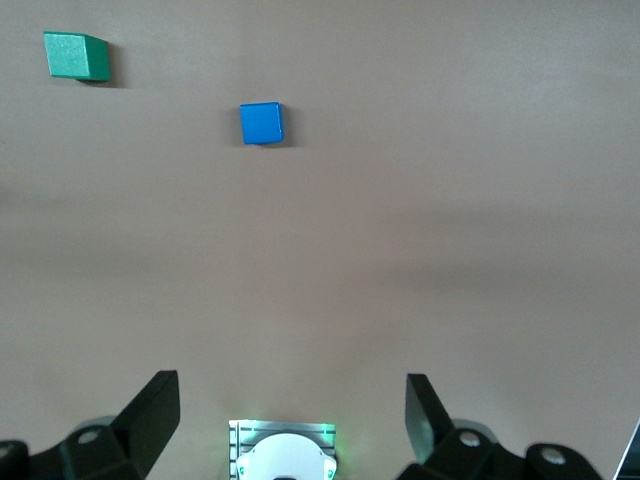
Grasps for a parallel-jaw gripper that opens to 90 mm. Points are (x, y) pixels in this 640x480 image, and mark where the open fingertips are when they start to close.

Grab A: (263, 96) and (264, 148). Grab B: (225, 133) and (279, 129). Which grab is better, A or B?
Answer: A

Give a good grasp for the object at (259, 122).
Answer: [[237, 123], [291, 121]]

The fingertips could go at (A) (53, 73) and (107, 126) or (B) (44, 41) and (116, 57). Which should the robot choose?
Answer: B

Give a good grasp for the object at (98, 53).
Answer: [[76, 27], [98, 90]]

